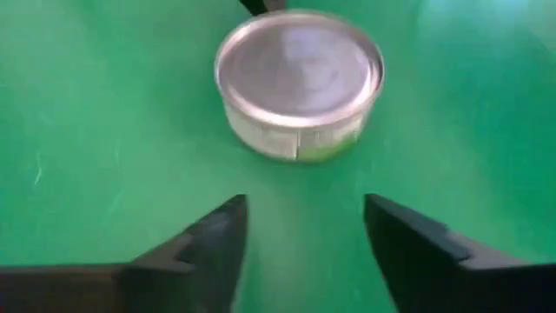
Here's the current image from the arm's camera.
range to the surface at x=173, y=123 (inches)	7
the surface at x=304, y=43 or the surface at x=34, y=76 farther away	surface at x=34, y=76
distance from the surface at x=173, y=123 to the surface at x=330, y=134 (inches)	4
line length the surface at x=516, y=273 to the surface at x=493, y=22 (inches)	10
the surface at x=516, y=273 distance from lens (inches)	2
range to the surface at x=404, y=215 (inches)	3
